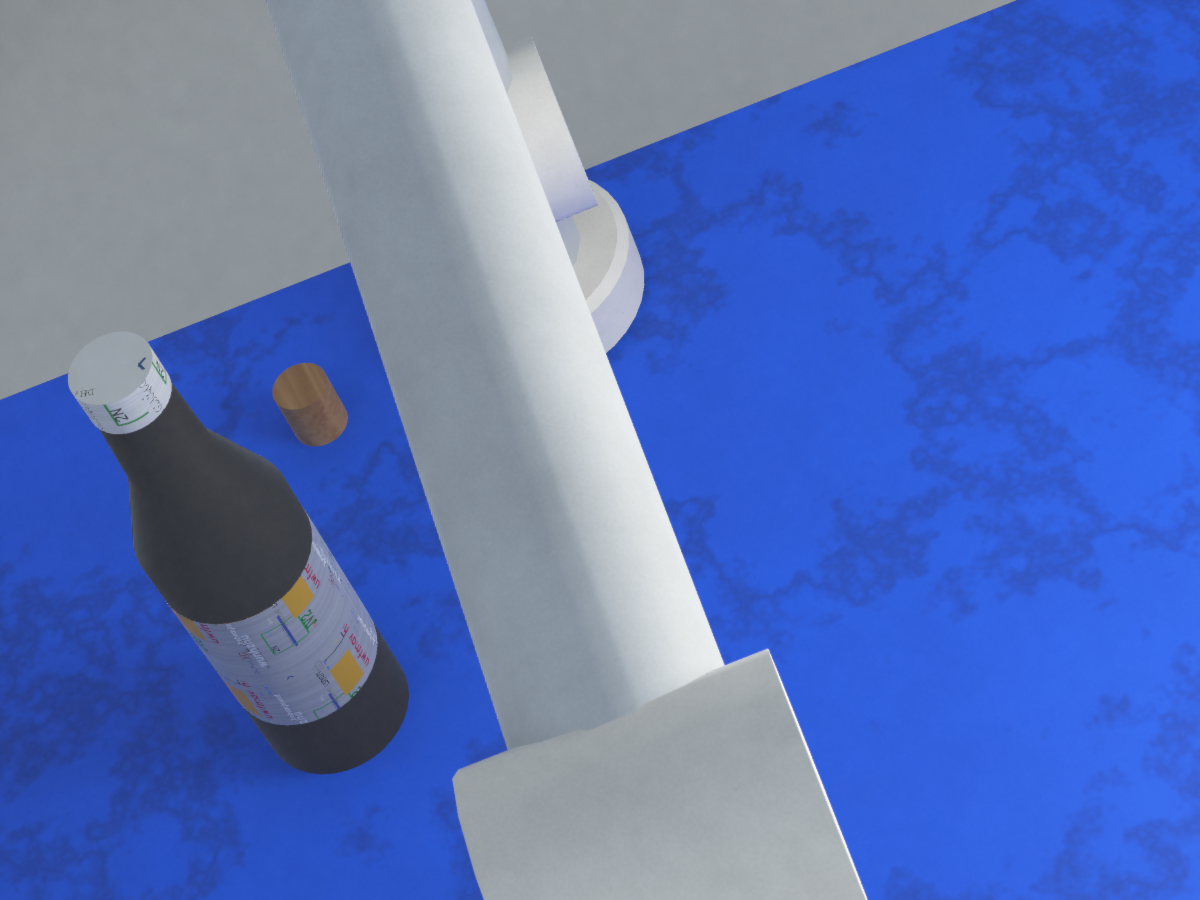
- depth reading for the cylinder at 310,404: 1.166 meters
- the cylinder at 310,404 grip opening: 0.024 meters
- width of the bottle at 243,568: 0.058 meters
